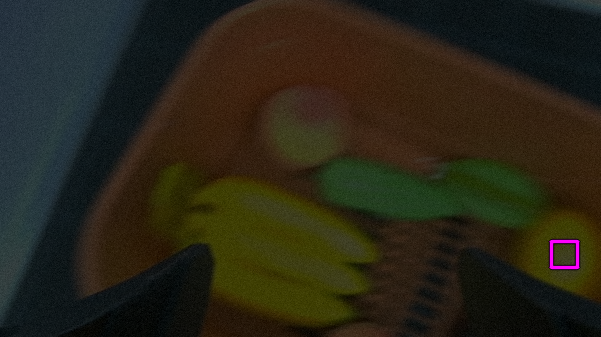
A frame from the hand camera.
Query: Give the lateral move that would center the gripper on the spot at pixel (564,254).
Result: right: 18.9 cm
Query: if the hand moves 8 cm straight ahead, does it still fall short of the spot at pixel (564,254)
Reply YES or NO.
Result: YES
